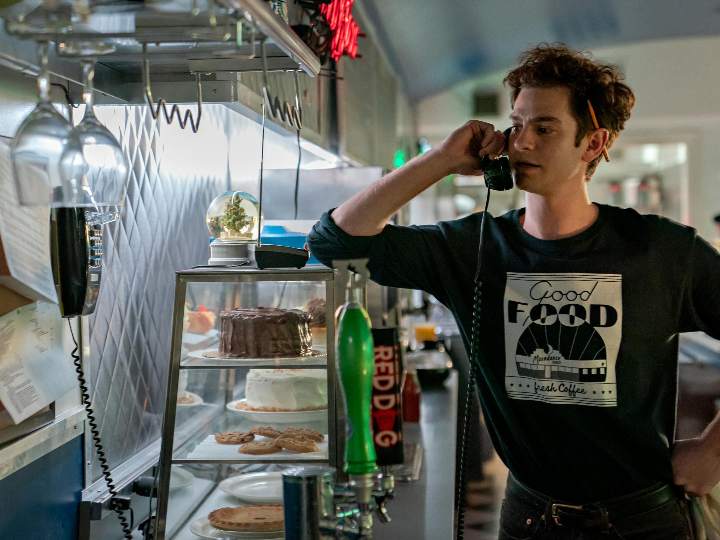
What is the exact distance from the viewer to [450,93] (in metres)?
7.65

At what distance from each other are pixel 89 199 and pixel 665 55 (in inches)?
301

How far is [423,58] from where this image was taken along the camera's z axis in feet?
18.5

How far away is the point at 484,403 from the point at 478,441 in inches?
103

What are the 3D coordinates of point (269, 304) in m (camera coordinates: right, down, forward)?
(-0.24, 0.09, 1.73)

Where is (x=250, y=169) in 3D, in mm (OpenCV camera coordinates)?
(-472, -436, 2844)

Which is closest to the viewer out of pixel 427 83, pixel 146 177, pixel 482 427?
pixel 146 177

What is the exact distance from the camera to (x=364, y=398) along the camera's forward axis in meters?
0.80

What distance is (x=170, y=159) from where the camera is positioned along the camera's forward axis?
2.18 meters

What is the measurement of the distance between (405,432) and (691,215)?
6.04 m

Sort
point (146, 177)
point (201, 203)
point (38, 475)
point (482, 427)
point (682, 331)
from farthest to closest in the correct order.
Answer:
point (482, 427), point (201, 203), point (146, 177), point (682, 331), point (38, 475)

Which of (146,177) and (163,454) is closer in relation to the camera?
(163,454)

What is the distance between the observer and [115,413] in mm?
1816

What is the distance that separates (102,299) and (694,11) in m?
5.96

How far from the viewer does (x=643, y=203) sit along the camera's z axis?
25.9 feet

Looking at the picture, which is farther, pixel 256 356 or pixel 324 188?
pixel 324 188

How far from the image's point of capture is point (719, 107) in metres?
7.23

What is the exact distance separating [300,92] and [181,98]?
3.28 feet

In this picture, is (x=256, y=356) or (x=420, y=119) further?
(x=420, y=119)

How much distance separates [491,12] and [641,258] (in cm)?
375

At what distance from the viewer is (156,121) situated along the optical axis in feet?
6.76

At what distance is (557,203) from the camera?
5.49ft

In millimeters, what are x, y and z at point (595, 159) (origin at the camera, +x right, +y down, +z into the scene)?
(636, -298, 1779)
